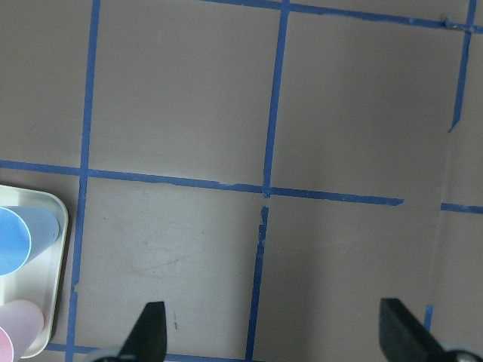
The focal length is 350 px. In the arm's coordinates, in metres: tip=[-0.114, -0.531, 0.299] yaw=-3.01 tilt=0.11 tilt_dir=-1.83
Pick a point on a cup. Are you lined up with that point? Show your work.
Cup: pixel (29, 228)
Spot straight below the gripper: (246, 222)
Gap right in the picture ≈ -0.237 m
Gap up in the picture ≈ 0.010 m
Picture right, in the arm's axes = (cos(yaw), sin(yaw)) = (cos(-3.01), sin(-3.01)) = (-0.991, -0.131)
Picture up, in the arm's axes = (-sin(yaw), cos(yaw)) = (0.131, -0.991)
Move = gap right × picture right + gap up × picture up = -0.237 × (-0.991, -0.131) + 0.010 × (0.131, -0.991) = (0.236, 0.021) m
Target = tip + move = (-0.114, -0.531) + (0.236, 0.021) = (0.122, -0.510) m
Length of the move = √(0.236² + 0.021²) = 0.237 m
Lined up (within 0.02 m)? 0.237 ≥ 0.02, so no
